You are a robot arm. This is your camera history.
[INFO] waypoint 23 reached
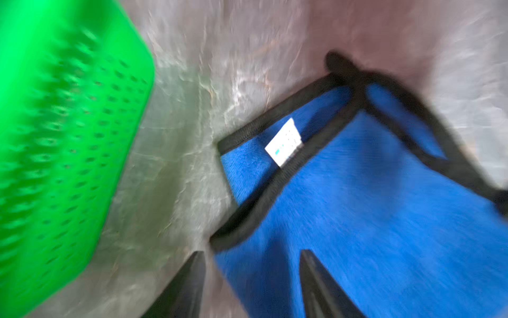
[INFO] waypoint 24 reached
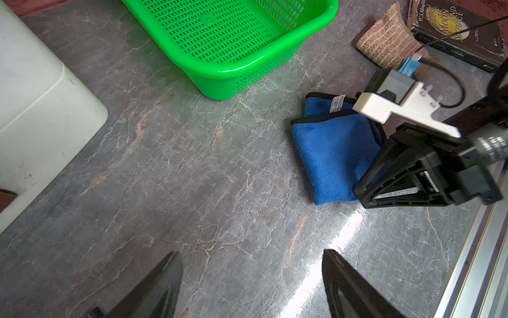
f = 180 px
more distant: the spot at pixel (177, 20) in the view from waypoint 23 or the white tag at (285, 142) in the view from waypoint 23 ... The spot at pixel (177, 20) in the view from waypoint 23.
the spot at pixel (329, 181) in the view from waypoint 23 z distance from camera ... 4.6 inches.
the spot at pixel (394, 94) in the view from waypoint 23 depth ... 4.9 inches.
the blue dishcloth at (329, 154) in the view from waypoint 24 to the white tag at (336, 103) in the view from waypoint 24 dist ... 3.5 inches.
